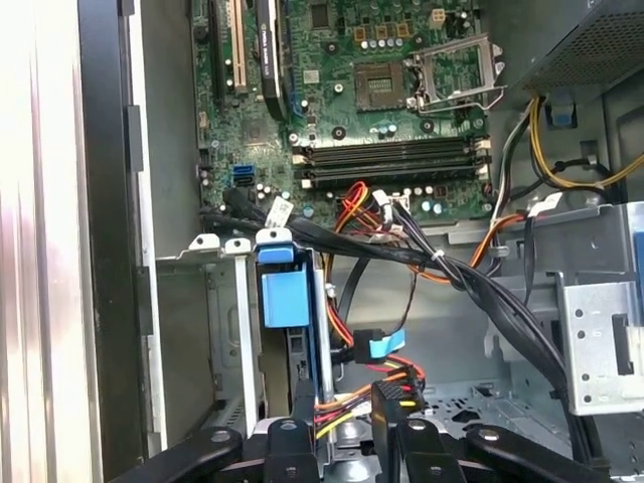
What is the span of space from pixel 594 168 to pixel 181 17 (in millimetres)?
375

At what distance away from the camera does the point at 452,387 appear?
13.59 inches

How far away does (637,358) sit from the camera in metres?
0.187

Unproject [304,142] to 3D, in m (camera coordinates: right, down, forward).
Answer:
(-0.013, -0.088, 0.342)

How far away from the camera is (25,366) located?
357 millimetres

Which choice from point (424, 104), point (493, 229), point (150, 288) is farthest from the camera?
point (424, 104)

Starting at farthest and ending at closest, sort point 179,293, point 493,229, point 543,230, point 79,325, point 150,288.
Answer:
point 79,325 → point 493,229 → point 179,293 → point 543,230 → point 150,288

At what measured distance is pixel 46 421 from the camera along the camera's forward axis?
355 millimetres

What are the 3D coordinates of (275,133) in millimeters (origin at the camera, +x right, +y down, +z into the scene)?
(-38, -96, 342)

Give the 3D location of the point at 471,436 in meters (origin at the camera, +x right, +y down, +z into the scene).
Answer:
(0.043, 0.054, 0.112)

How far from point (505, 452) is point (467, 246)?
0.261 metres

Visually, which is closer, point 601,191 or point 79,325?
point 601,191

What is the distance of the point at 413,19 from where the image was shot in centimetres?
34.3

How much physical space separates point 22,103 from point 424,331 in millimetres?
422

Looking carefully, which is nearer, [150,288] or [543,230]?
[150,288]

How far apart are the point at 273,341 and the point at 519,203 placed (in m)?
0.259

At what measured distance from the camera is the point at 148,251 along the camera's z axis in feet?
0.611

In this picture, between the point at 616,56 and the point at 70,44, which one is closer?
the point at 616,56

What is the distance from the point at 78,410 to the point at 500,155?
43.6 centimetres

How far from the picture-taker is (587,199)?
0.323m

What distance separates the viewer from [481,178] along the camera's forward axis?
1.105ft

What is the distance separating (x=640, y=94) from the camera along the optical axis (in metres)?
0.314

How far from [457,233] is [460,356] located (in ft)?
0.353
